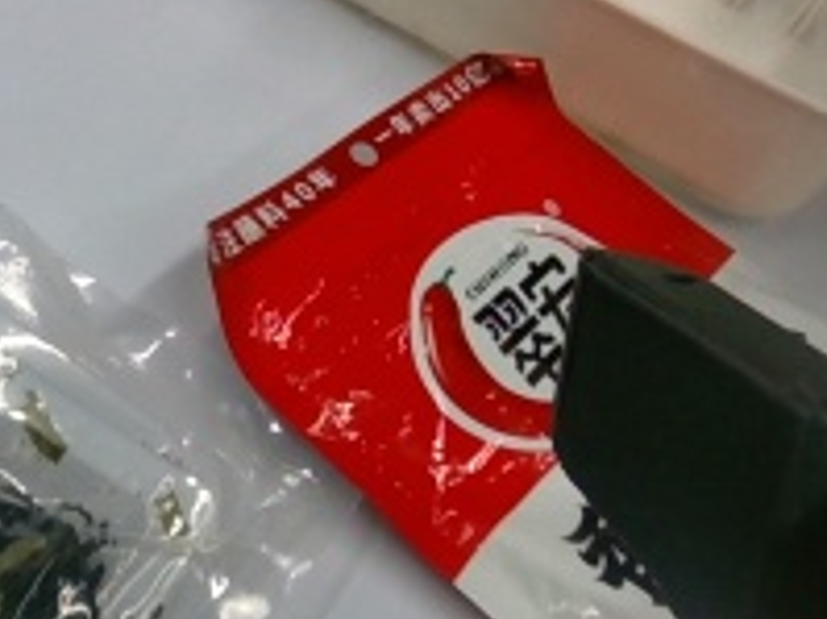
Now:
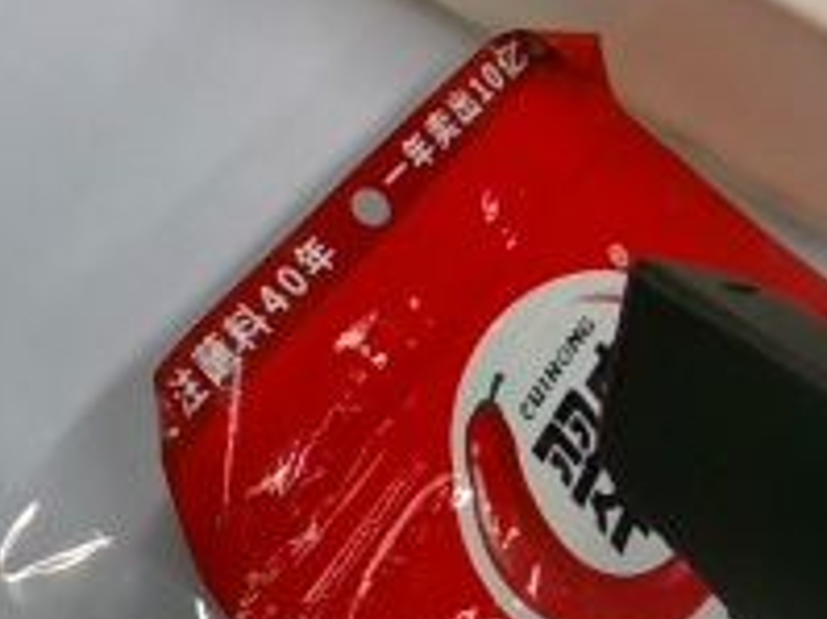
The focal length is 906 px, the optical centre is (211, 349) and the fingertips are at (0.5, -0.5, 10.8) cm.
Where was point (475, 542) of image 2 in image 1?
[423, 363]
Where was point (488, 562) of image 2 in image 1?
[432, 377]
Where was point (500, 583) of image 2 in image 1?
[440, 392]
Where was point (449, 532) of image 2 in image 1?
[405, 354]
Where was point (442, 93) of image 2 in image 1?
[422, 90]
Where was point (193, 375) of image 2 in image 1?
[233, 235]
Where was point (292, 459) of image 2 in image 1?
[298, 294]
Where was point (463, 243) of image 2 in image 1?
[431, 185]
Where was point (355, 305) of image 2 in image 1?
[349, 211]
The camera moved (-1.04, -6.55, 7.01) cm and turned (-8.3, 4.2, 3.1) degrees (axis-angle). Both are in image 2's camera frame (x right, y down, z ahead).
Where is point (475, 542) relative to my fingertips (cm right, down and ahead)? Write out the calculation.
In image 1: (423, 363)
Lens distortion: small
With the camera's turn undone = (423, 363) rotated by (8.3, -4.2, -3.1) degrees = (352, 222)
Disparity in y = 222 - 542 = -320 px
Pixels from centre = 222 - 349 = -127 px
Depth = (focal length * move down - pixels from centre * move ahead) / disparity = (906 * (-6.55) - (-127) * 7.01) / (-320) = (-5934.3 - (-890.27)) / (-320) = -5044.03 / (-320) = 15.8 cm
Right of the camera = (x - centre x) * depth / focal length = (475 - 211) * 15.8 / 906 = 4.6 cm
Down from the camera = (y - centre y) * depth / focal length = (542 - 349) * 15.8 / 906 = 3.4 cm
Offset = (right, down, depth) - fingertips = (4.6, 3.4, 15.8) - (0.5, -0.5, 10.8) = (4.1, 3.9, 5.0) cm
Would the fingertips close on that exact spot? no
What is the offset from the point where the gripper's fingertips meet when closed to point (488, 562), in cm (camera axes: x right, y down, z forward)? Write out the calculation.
In image 1: (432, 377)
Lens distortion: small
With the camera's turn undone = (432, 377) rotated by (8.3, -4.2, -3.1) degrees = (362, 236)
Disparity in y = 236 - 562 = -326 px
Pixels from centre = 236 - 349 = -113 px
Depth = (focal length * move down - pixels from centre * move ahead) / disparity = (906 * (-6.55) - (-113) * 7.01) / (-326) = (-5934.3 - (-792.13)) / (-326) = -5142.17 / (-326) = 15.8 cm
Right of the camera = (x - centre x) * depth / focal length = (488 - 211) * 15.8 / 906 = 4.8 cm
Down from the camera = (y - centre y) * depth / focal length = (562 - 349) * 15.8 / 906 = 3.7 cm
Offset = (right, down, depth) - fingertips = (4.8, 3.7, 15.8) - (0.5, -0.5, 10.8) = (4.3, 4.2, 5.0) cm
Would the fingertips close on that exact spot? no
